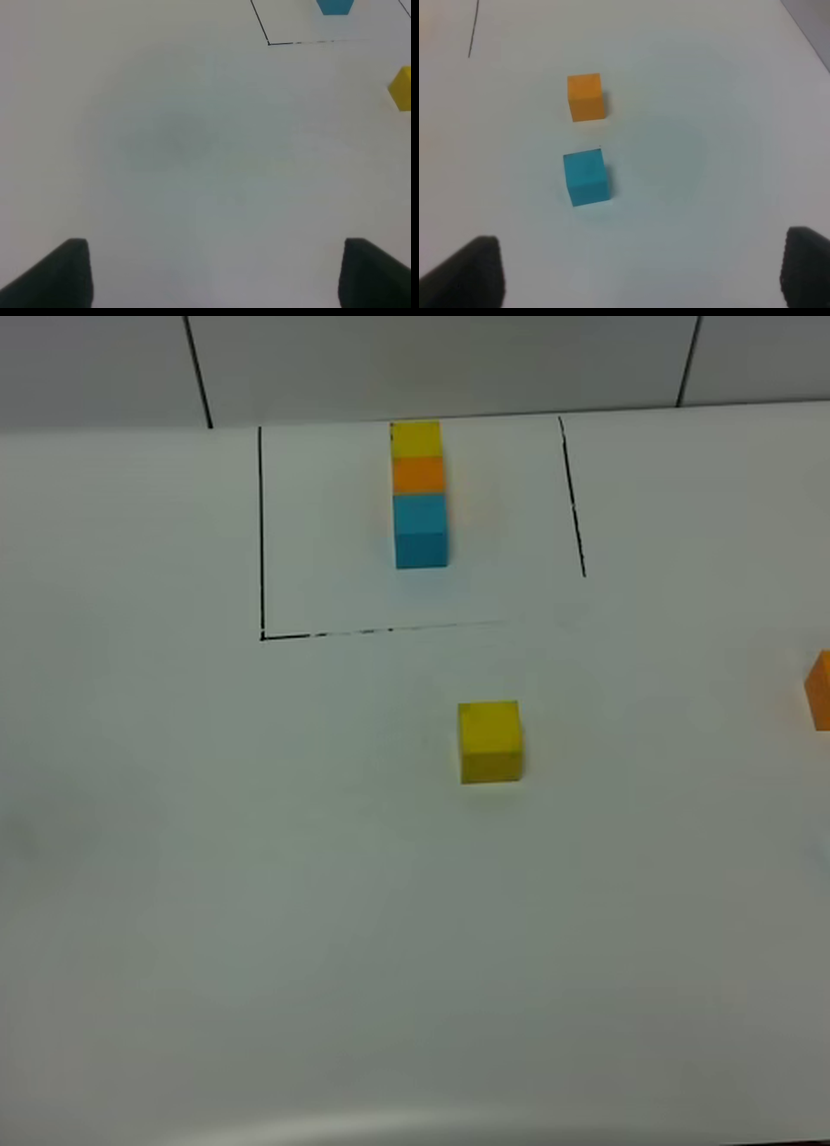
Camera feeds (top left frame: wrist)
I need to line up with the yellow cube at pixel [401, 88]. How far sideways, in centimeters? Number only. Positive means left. -23
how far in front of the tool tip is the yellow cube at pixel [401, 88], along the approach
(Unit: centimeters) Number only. 36
